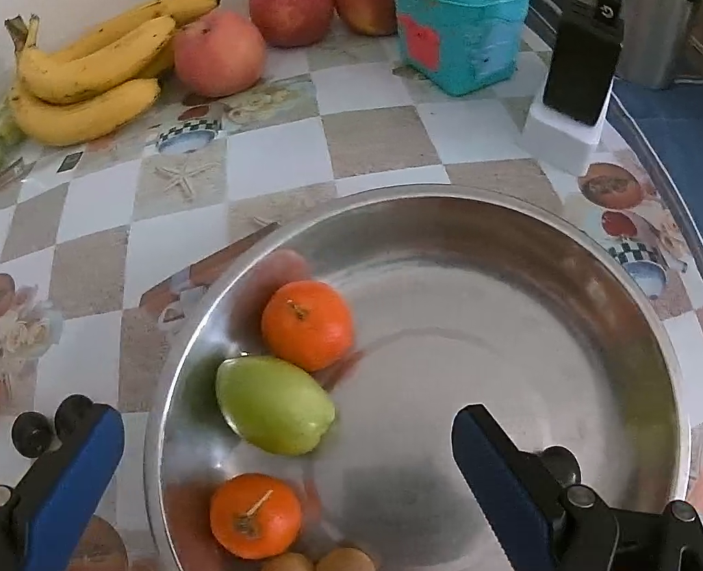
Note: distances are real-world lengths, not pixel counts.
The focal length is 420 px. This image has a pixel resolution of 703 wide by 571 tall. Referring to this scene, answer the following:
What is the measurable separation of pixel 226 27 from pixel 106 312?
0.220m

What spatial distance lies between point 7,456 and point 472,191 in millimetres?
308

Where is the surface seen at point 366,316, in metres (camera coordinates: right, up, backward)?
(0.007, -0.015, -0.205)

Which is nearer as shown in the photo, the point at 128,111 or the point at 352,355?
the point at 352,355

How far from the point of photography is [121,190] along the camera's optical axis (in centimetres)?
26.1

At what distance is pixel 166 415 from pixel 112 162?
8.66 inches

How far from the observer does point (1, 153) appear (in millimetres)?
302

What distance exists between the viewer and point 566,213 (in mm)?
227

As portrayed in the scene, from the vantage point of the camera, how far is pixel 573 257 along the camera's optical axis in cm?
18.3

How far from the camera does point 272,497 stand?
14.5 cm

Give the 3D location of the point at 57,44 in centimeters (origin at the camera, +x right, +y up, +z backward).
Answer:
(-30.8, 27.1, -31.9)

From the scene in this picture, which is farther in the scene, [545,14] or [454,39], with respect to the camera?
[545,14]

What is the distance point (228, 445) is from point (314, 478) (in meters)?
0.042

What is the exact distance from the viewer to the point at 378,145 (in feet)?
0.848

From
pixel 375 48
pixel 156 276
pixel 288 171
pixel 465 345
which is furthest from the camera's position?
pixel 375 48

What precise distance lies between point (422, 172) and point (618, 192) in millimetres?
136

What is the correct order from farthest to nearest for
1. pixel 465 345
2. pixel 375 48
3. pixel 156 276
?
pixel 375 48
pixel 156 276
pixel 465 345

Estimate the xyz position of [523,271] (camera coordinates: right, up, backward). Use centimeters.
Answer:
(8.8, 0.7, -20.0)

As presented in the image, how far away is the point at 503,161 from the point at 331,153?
11.0cm

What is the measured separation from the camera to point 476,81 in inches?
10.54

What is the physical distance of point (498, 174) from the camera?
24.3 cm

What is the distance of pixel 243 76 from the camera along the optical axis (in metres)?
0.281

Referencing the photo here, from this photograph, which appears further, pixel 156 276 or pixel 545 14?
pixel 545 14
